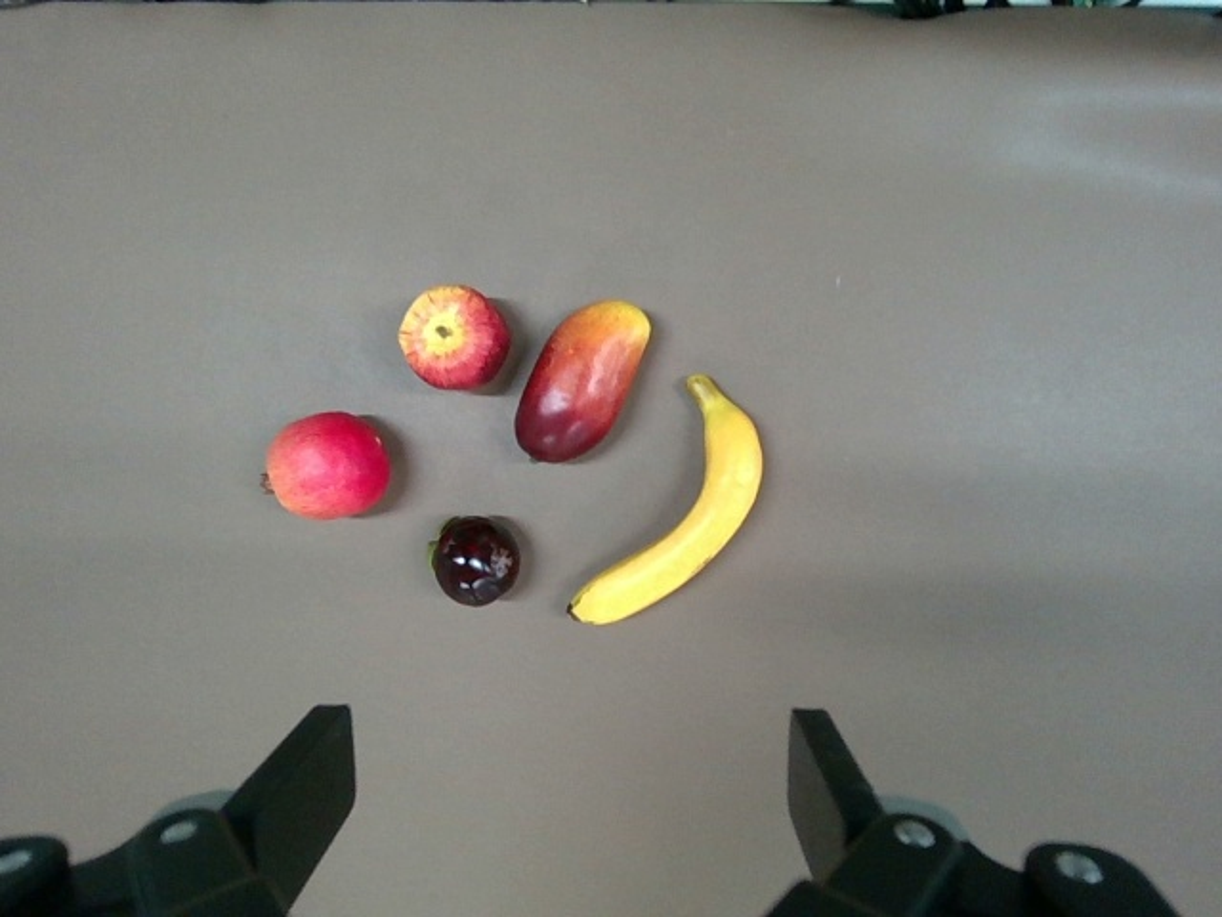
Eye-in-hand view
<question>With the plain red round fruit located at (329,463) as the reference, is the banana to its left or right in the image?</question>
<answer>Right</answer>
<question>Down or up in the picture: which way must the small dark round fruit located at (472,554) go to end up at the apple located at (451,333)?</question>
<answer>Up</answer>
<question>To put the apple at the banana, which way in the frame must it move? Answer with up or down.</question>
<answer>Down</answer>
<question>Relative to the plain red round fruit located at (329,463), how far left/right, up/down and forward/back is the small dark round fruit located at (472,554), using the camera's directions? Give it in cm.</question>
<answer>Right by 9.3 centimetres, then down by 6.1 centimetres, then forward by 0.8 centimetres</answer>
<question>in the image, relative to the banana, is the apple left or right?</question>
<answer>Left</answer>
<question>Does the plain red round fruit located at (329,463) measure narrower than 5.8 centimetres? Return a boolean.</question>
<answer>False</answer>
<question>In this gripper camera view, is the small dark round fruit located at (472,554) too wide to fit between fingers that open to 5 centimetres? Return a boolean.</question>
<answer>True</answer>
